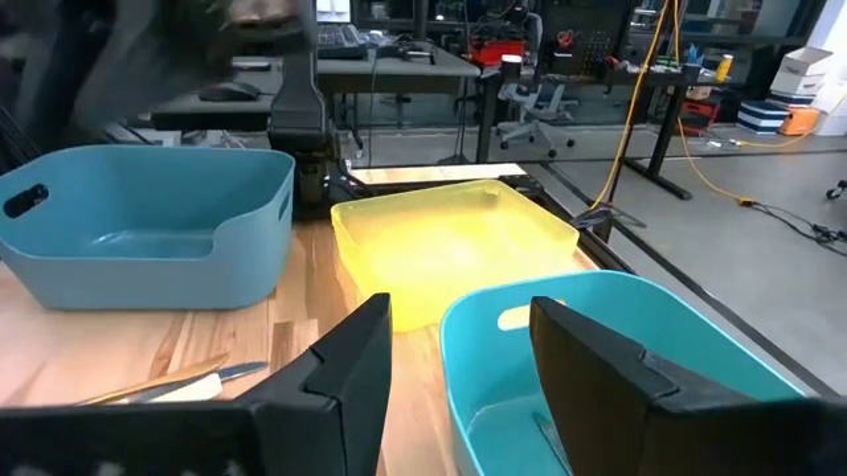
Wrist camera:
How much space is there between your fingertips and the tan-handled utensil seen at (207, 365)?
Right now, the tan-handled utensil seen at (207, 365) is 14.5 inches from the gripper tips.
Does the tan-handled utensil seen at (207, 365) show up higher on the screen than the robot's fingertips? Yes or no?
No.
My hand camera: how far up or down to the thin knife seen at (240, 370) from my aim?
In the gripper's frame, the thin knife seen at (240, 370)'s up/down displacement from the approach line is 7.6 inches down.
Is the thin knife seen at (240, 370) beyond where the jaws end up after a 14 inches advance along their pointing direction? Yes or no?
no
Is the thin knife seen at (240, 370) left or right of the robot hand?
To line up with the thin knife seen at (240, 370), the gripper must shift left.
